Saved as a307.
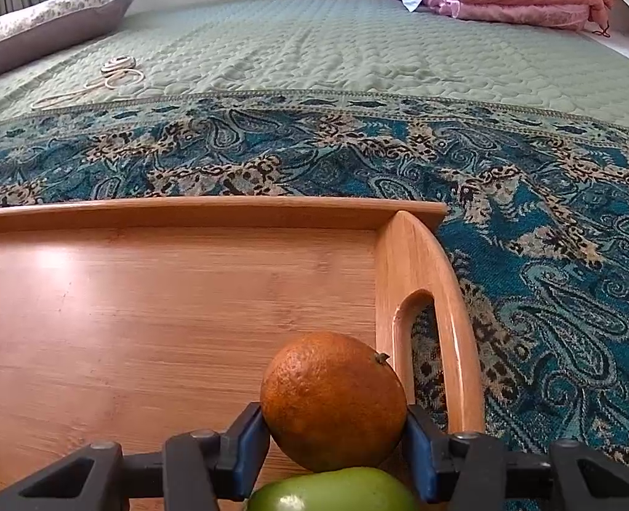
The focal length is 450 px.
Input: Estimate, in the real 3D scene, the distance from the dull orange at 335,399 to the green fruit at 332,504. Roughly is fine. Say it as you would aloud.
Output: three centimetres
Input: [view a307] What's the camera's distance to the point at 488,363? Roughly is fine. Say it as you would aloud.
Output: twenty centimetres
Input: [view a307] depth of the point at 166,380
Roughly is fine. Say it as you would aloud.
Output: twenty centimetres
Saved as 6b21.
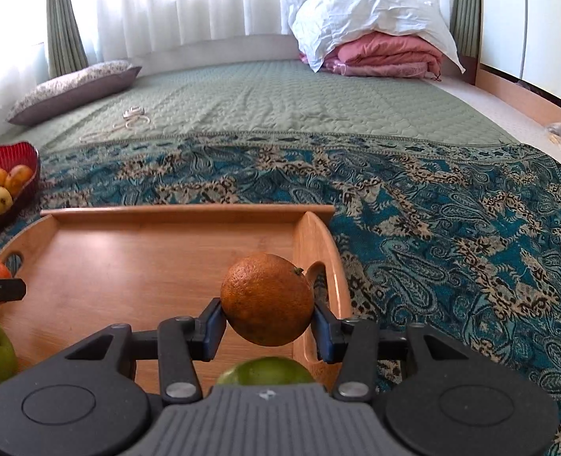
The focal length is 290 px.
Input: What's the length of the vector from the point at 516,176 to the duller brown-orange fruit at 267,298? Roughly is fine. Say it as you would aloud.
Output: fifty-four centimetres
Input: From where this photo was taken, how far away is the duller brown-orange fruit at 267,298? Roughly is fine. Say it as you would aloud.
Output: twelve centimetres
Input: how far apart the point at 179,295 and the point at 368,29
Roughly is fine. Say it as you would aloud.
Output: one hundred twenty-one centimetres
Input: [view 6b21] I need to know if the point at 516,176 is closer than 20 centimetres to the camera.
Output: no
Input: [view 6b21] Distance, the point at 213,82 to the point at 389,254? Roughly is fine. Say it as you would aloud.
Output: ninety-seven centimetres
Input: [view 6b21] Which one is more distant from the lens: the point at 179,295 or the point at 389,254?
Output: the point at 389,254
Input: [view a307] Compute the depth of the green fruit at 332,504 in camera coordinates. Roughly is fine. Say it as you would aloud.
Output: nine centimetres
